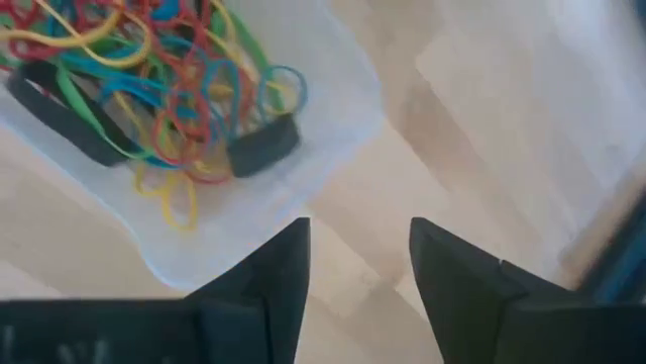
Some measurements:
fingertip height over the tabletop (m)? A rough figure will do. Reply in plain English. The drop is 0.13 metres.
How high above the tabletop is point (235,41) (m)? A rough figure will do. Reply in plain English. It's 0.02 metres up.
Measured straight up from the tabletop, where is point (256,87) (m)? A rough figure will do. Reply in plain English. Its height is 0.02 metres.
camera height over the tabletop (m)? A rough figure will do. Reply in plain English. It's 0.23 metres up.
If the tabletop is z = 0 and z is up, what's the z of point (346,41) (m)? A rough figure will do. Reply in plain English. Its height is 0.00 metres.
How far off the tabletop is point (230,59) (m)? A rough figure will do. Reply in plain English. Its height is 0.03 metres.
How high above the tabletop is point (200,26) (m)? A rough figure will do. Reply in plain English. Its height is 0.03 metres.
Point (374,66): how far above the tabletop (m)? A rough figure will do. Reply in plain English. It's 0.00 metres up.
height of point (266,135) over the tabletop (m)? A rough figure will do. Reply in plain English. It's 0.02 metres up.
